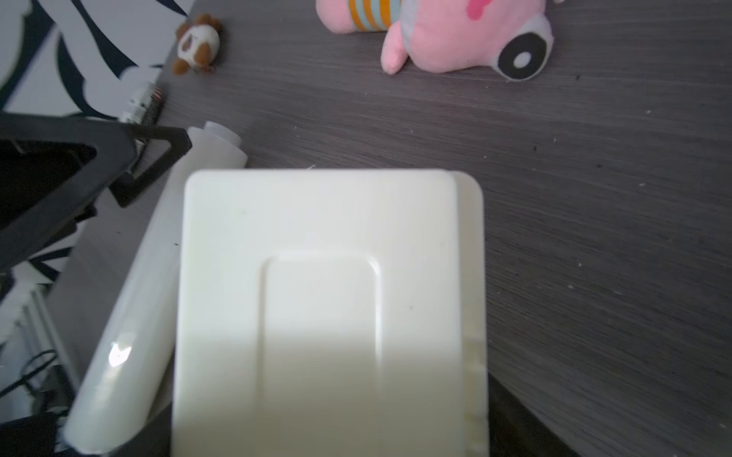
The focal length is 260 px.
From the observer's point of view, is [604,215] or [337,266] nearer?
[337,266]

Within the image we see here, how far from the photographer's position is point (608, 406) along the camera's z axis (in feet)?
0.455

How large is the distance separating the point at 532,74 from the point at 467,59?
4.7 centimetres

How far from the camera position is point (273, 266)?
0.207ft

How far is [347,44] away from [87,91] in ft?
1.664

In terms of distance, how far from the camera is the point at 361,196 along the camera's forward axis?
0.209 ft

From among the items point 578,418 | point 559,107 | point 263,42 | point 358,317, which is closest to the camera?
point 358,317

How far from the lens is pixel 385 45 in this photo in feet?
0.771

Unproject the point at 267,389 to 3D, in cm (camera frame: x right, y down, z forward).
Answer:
(-2.2, 3.6, 6.2)

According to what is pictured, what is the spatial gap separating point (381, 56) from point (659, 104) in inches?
7.98

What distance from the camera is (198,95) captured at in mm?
430

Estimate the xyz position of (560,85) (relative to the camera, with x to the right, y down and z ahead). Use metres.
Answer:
(0.148, -0.098, 0.187)

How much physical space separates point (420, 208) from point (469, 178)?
0.015 metres

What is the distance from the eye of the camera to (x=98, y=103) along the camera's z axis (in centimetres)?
47.6

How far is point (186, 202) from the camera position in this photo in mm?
65

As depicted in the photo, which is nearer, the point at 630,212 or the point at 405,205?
the point at 405,205

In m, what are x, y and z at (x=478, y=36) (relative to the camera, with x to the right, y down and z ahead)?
(0.082, -0.123, 0.175)

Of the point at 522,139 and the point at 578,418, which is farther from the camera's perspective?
the point at 522,139

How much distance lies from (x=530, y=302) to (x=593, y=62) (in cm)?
16.5

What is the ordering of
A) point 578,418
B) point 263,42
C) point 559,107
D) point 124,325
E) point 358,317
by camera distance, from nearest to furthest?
point 358,317 < point 578,418 < point 559,107 < point 124,325 < point 263,42

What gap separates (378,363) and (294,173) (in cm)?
4.8

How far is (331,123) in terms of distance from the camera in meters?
0.278

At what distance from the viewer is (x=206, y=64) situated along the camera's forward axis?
1.305ft
